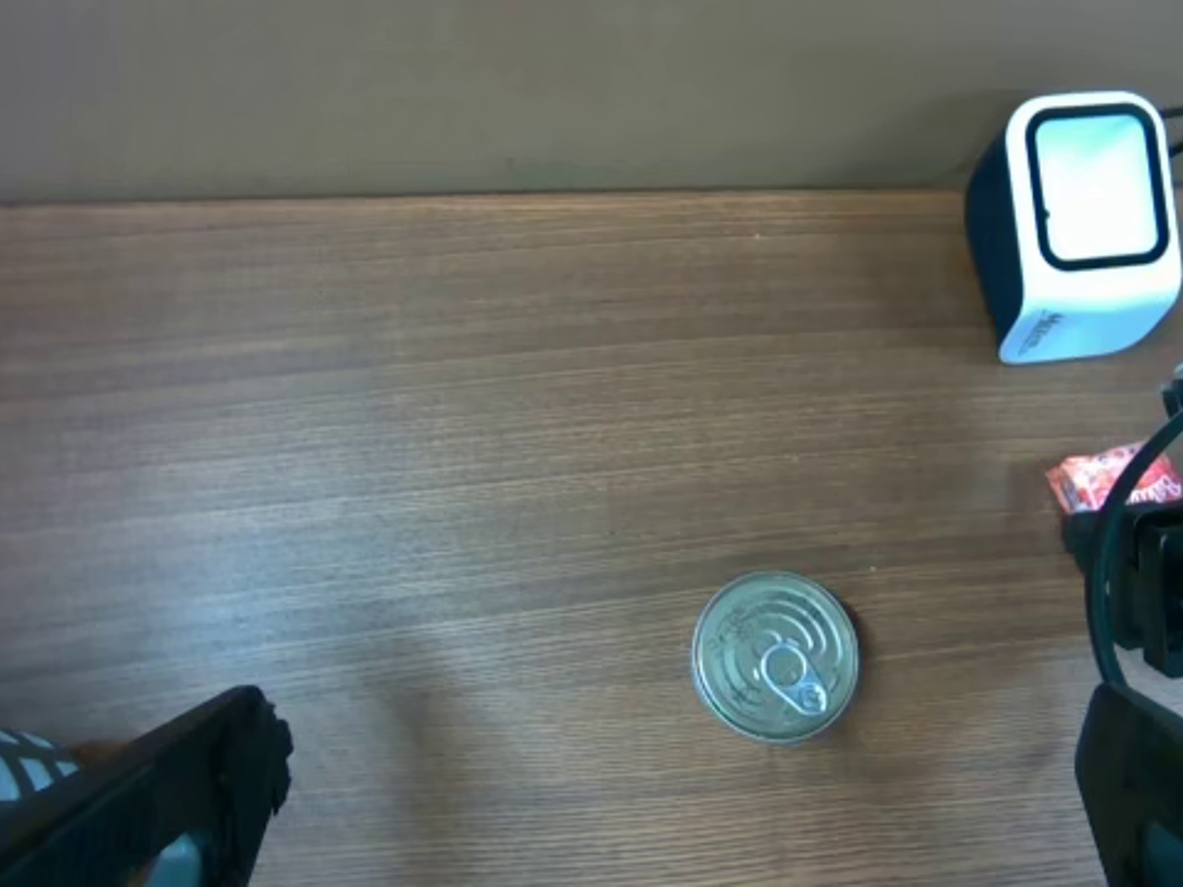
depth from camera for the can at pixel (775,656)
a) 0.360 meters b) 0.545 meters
a
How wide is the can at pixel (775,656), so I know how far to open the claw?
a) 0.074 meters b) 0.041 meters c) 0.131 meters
a
